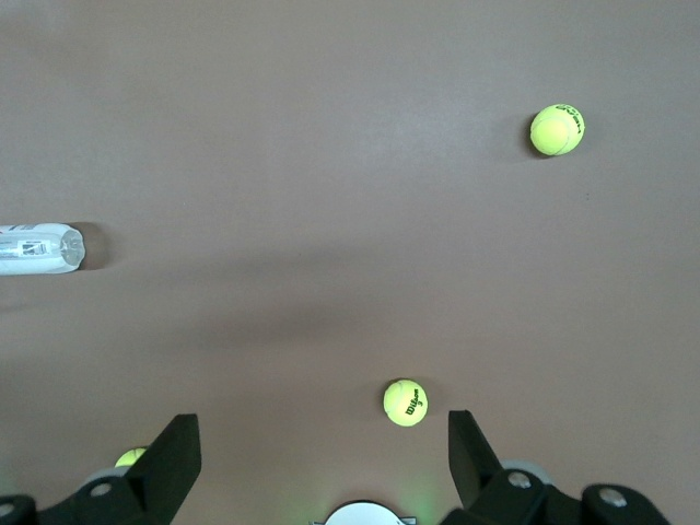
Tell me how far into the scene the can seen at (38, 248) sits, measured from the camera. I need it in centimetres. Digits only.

56.8

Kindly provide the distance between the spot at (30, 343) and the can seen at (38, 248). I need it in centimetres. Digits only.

21.9

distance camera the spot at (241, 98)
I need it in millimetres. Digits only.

600

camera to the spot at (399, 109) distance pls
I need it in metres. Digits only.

0.596

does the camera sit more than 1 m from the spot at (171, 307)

No.

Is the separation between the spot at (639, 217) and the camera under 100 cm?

Yes.

